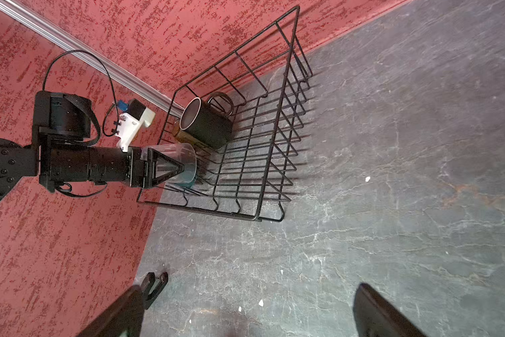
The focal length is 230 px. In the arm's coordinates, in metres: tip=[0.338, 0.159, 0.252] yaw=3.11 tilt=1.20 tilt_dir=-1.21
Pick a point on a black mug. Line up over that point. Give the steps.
Black mug: pixel (205, 123)
Going straight down, the gripper lands at: (405, 319)
Offset right in the picture: about -0.250 m
Offset up in the picture: about 0.349 m
Picture right, in the arm's axes = (cos(yaw), sin(yaw)) = (cos(3.11), sin(3.11)) = (-1.000, 0.032)
Picture up, in the arm's axes = (-sin(yaw), cos(yaw)) = (-0.032, -1.000)
Move = offset right * picture right + offset up * picture up = -0.250 * (-1.000, 0.032) + 0.349 * (-0.032, -1.000) = (0.239, -0.357) m
Goal = tip + move = (0.338, 0.159) + (0.239, -0.357) = (0.577, -0.198) m
Distance to move = sqrt(0.239^2 + (-0.357)^2) = 0.430 m
Already lined up (within 0.02 m)? 0.430 >= 0.02, so no
